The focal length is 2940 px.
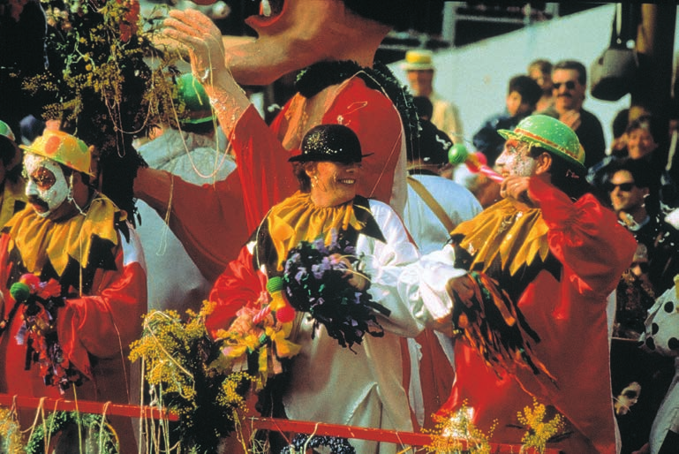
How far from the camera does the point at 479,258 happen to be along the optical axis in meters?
12.8

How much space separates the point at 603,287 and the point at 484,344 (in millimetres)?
567

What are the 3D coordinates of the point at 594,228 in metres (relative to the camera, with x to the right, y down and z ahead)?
(1.07, 0.01, 12.36)

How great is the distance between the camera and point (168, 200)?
14.1 metres

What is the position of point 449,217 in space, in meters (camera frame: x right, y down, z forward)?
(0.52, -0.04, 13.95)

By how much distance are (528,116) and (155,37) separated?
1817mm

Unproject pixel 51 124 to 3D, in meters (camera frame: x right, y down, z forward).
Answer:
(-1.38, -0.49, 14.12)

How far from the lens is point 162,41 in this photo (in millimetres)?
13922

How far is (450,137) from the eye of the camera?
14172 millimetres

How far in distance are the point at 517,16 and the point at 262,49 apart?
1.33 meters

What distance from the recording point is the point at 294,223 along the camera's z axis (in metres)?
12.9

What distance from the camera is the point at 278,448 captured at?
41.7 ft

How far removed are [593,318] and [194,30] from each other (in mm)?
2409

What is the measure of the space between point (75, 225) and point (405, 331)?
209 cm

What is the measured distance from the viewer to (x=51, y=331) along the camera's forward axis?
1352cm

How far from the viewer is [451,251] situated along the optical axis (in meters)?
12.9

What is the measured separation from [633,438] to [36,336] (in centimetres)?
278

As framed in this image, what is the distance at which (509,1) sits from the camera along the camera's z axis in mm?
14328
